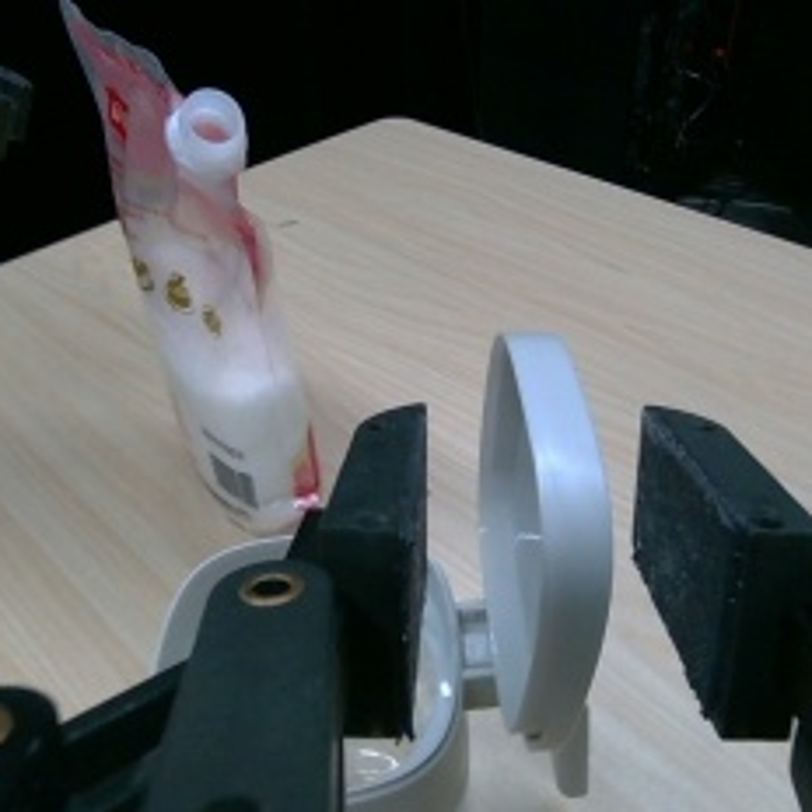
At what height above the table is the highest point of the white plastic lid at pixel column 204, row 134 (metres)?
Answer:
Its top is 0.198 meters up.
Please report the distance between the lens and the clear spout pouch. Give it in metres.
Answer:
0.258 meters from the camera.
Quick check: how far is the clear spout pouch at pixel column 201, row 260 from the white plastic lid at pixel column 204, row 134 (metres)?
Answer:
Approximately 0.058 meters.
